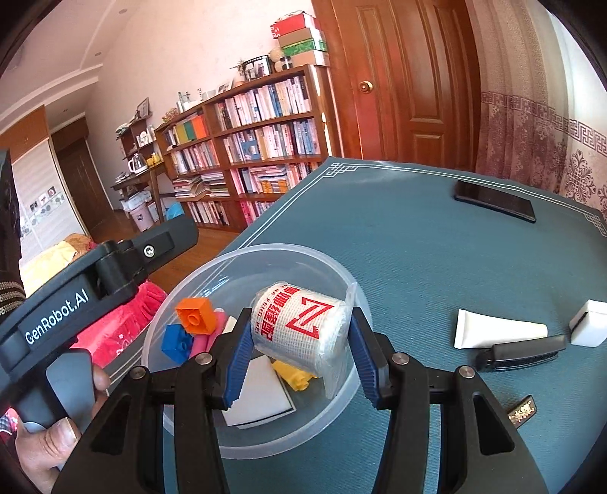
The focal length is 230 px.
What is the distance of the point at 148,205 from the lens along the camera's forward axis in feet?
8.030

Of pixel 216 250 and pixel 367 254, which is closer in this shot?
pixel 367 254

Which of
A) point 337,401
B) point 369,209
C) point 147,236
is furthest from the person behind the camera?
point 369,209

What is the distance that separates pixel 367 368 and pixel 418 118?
49.69 inches

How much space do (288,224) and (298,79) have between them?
1047 mm

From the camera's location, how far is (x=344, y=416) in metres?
0.143

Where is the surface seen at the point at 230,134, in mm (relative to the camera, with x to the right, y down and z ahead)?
(-460, -800, 1375)

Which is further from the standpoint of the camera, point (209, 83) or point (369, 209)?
point (209, 83)

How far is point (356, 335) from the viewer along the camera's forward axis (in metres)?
0.094

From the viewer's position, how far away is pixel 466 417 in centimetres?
4.2

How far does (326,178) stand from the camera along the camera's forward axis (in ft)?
1.585

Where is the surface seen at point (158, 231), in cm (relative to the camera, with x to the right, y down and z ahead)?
(-6.5, -1.0, 9.3)

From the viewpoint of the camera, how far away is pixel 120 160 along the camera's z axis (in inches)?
94.05

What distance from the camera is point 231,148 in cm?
144.5

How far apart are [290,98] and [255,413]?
1329mm

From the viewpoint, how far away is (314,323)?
0.093m

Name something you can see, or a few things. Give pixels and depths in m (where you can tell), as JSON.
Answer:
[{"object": "clear round plastic bowl", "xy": [343, 281]}, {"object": "white red-lettered gauze roll", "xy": [300, 329], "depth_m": 0.094}]

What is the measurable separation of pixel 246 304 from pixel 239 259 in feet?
0.180
